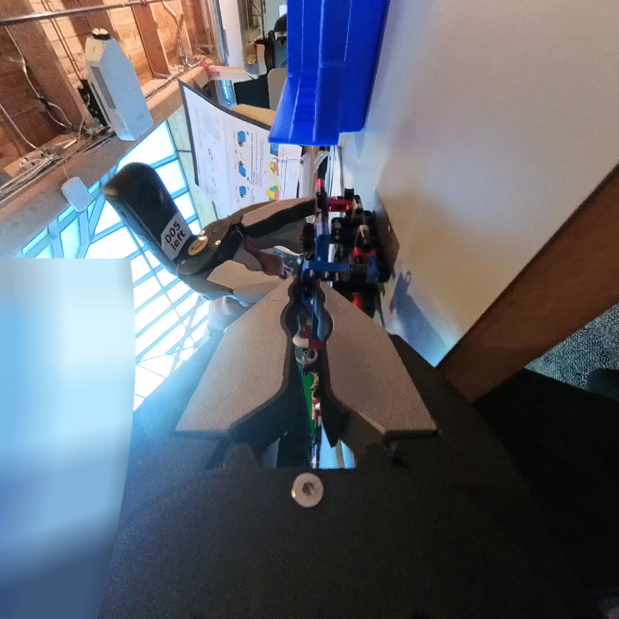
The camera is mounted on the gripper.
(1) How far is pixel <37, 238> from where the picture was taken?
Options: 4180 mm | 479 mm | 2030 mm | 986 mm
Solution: 4180 mm
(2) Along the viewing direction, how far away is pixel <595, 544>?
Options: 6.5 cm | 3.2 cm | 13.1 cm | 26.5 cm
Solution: 13.1 cm
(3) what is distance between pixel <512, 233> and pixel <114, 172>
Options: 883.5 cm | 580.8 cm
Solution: 580.8 cm
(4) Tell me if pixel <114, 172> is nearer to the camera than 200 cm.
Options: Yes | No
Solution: No
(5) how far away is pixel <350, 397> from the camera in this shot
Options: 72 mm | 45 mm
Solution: 72 mm
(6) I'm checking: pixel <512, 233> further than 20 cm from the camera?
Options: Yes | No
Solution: No
